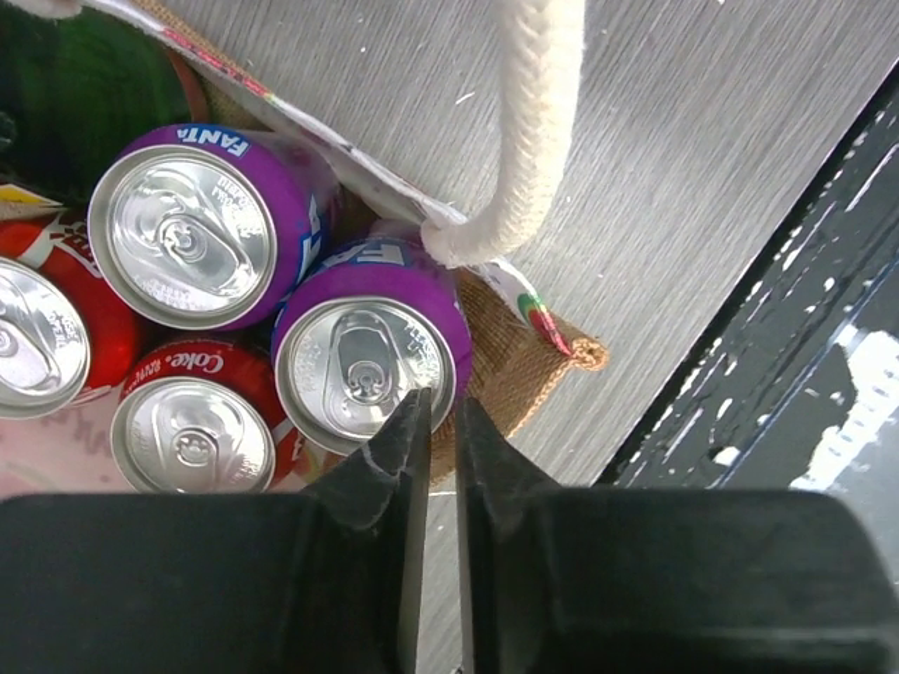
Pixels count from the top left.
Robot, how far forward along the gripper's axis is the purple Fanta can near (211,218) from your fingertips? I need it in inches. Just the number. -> 1.8
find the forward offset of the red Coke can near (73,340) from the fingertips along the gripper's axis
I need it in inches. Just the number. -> 0.9
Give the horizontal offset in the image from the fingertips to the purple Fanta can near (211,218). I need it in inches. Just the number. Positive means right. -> -2.6
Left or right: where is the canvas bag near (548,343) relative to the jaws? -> right
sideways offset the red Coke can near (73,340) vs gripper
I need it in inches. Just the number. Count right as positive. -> -4.4
